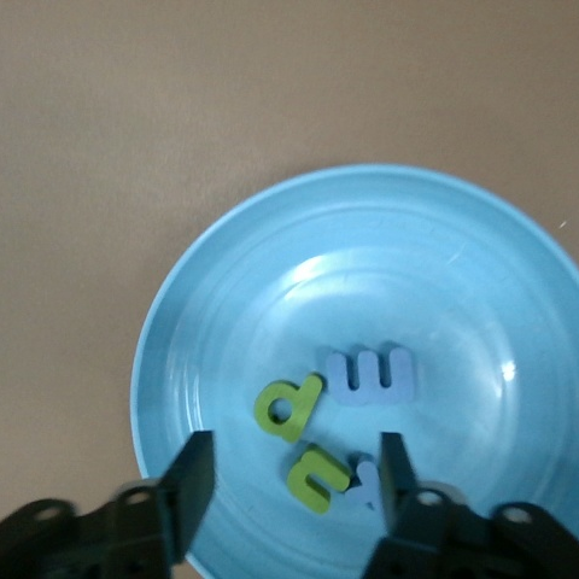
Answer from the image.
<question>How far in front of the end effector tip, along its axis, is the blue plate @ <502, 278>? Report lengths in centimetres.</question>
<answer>Approximately 3.9 centimetres</answer>
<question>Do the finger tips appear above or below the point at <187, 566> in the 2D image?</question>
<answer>Above</answer>
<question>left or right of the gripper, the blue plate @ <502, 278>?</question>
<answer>Right</answer>
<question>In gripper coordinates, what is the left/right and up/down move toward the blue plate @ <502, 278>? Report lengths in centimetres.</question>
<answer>Right: 8.5 centimetres, up: 6.6 centimetres</answer>
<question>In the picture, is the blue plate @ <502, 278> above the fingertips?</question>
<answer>Yes</answer>
